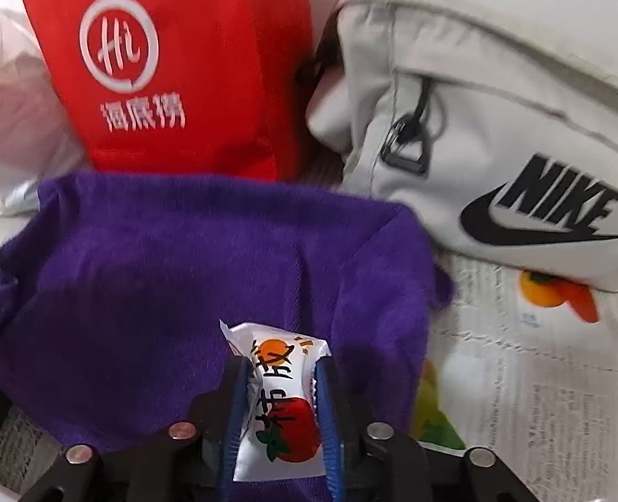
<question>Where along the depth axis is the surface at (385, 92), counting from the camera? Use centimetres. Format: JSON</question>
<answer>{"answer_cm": 20.5}</answer>
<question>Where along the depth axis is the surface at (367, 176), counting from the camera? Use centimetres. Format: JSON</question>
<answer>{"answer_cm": 23.1}</answer>
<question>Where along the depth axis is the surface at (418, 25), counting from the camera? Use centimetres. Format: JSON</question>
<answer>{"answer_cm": 16.4}</answer>
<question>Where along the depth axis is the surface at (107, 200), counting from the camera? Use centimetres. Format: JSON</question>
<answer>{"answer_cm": 28.0}</answer>
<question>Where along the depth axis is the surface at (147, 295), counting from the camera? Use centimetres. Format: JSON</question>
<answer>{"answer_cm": 22.2}</answer>
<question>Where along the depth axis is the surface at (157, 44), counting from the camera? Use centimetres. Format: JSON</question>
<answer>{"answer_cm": 19.0}</answer>
